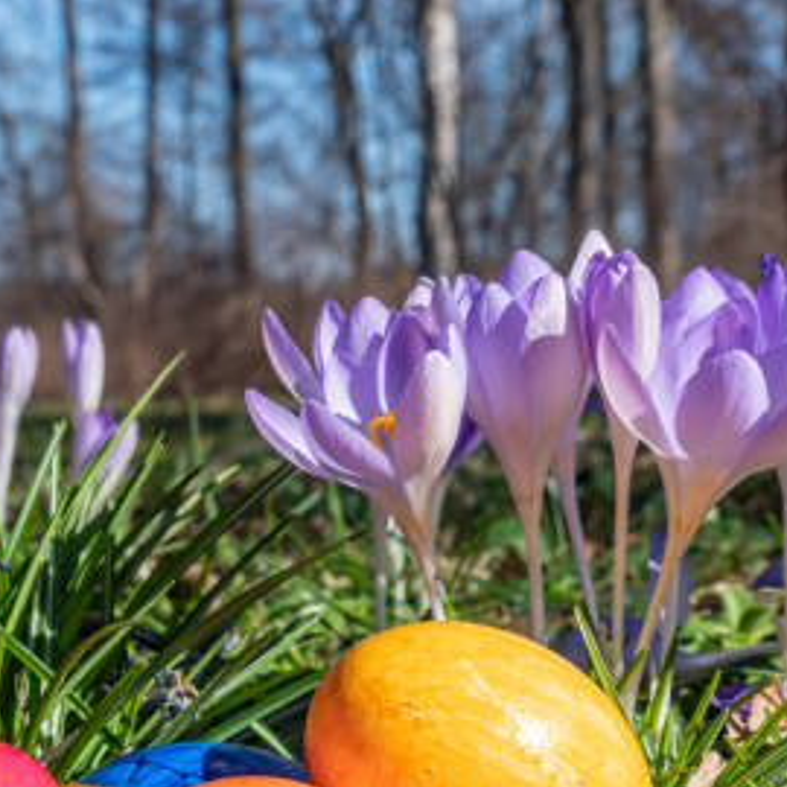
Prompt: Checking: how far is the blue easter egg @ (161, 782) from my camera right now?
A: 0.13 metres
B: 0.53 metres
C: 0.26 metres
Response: C

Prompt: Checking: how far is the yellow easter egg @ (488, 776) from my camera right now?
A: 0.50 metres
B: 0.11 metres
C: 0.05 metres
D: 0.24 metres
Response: D

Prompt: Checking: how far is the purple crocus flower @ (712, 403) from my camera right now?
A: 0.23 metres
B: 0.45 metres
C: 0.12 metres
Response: A

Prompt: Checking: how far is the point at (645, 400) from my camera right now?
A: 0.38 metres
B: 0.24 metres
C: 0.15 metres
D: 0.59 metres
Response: B

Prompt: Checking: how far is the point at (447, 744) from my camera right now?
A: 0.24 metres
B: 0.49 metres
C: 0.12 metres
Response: A

